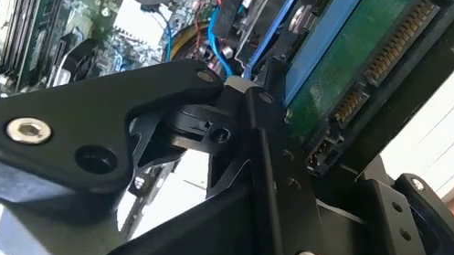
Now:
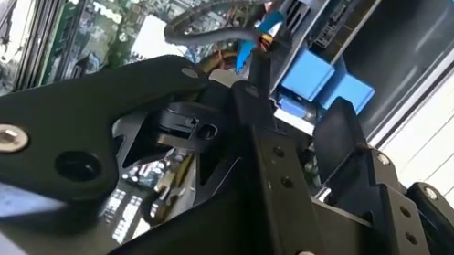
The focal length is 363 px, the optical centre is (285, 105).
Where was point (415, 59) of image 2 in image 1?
hidden
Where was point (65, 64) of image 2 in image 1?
[50, 39]
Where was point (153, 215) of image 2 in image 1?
[137, 187]
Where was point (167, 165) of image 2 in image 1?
hidden
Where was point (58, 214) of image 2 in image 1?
on the gripper
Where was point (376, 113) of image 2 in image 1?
hidden
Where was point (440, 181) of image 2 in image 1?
[419, 157]
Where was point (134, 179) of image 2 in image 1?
hidden
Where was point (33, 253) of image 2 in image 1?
on the gripper
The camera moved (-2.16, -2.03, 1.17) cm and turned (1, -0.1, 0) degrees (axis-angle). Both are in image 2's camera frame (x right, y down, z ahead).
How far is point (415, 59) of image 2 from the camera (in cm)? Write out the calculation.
Same point in image 1: hidden, so can't triangulate
Depth by eye ~ 22.9 cm
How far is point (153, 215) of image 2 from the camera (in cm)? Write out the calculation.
Same point in image 1: (137, 187)
Lens distortion: small
With the camera's turn undone = (137, 187) rotated by (-1, 0.1, 0) degrees = (137, 194)
Disparity in y = 194 - 215 = -21 px
Pixels from centre = 194 - 105 = 89 px
Depth = (focal length * move down - pixels from centre * move ahead) / disparity = (363 * (-2.03) - 89 * 1.17) / (-21) = (-736.89 - 104.13) / (-21) = -841.02 / (-21) = 40.0 cm
